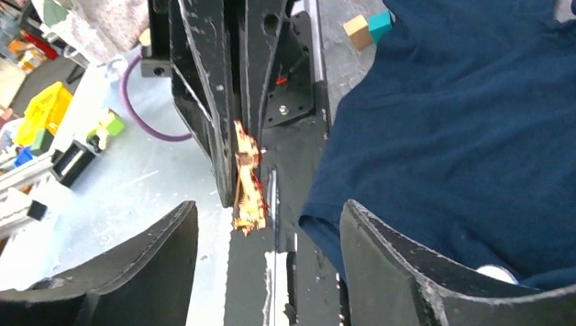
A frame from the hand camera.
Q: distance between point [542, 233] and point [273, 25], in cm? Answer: Measured point to point, point [542, 233] and point [273, 25] are 22.4 cm apart.
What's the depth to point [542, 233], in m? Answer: The camera is separated from point [542, 233] by 0.266 m.
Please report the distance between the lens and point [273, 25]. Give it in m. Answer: The depth of point [273, 25] is 0.176 m.
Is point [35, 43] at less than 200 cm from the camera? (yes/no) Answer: No
